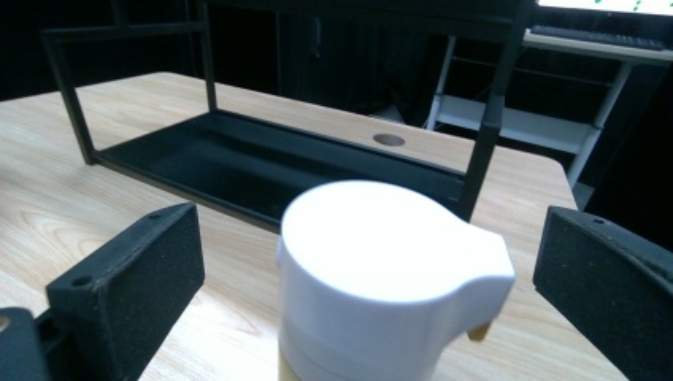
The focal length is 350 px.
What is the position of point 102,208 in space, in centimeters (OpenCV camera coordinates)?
(-16.7, 1.3, 24.4)

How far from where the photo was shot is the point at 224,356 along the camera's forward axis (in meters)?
0.162

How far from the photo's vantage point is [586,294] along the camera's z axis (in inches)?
2.97

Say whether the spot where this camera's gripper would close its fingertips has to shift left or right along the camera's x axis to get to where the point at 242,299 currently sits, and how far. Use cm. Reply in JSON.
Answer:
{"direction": "left", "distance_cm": 6.1}

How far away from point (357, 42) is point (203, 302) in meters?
1.979

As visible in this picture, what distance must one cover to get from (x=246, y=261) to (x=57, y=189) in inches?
6.49

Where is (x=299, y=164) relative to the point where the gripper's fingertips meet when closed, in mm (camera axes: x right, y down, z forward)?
(-45, -32, 226)

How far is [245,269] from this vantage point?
0.212m

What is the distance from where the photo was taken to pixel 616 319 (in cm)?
6.8

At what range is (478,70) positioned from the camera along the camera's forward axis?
1.618 m

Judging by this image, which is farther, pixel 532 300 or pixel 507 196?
pixel 507 196

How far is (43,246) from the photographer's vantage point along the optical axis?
0.206 m

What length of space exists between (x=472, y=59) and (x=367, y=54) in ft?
1.919

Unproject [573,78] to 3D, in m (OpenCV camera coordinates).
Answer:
(0.962, -0.453, 1.387)

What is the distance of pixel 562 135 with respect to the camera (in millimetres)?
1474

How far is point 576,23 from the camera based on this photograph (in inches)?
52.71

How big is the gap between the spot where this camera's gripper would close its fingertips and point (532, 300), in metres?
0.166

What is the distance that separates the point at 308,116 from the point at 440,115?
1.325 m

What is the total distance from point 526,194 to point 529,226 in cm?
6.4

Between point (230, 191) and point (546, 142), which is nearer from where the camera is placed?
point (230, 191)

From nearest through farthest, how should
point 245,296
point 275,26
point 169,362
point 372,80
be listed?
point 169,362, point 245,296, point 275,26, point 372,80

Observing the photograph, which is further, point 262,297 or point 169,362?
point 262,297

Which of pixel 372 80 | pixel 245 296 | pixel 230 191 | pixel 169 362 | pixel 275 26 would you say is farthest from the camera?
pixel 372 80

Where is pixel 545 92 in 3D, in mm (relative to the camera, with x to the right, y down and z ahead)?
(908, -424, 1490)

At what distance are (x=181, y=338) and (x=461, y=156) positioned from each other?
0.358 m

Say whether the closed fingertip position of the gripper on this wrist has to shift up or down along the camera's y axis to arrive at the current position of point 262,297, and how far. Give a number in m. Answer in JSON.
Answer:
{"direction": "down", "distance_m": 0.054}

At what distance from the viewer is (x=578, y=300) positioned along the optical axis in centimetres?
7.8
